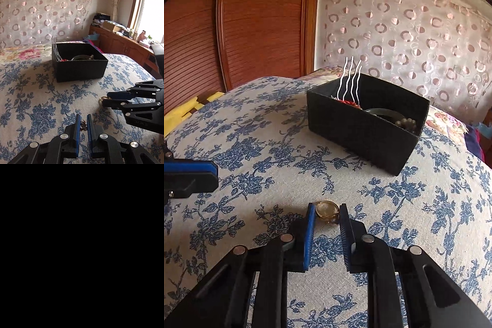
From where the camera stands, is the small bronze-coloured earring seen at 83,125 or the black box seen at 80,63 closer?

The small bronze-coloured earring is the nearer one.

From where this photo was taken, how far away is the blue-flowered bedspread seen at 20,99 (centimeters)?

Depth: 17.5cm.

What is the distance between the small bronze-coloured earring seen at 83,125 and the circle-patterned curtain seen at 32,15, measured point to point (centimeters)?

Just about 206.4cm.

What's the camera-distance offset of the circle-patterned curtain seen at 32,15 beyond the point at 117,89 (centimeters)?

114.3cm more distance.

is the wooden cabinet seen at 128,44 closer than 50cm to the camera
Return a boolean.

false

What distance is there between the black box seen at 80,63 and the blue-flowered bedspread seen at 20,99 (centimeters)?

About 15.1cm.

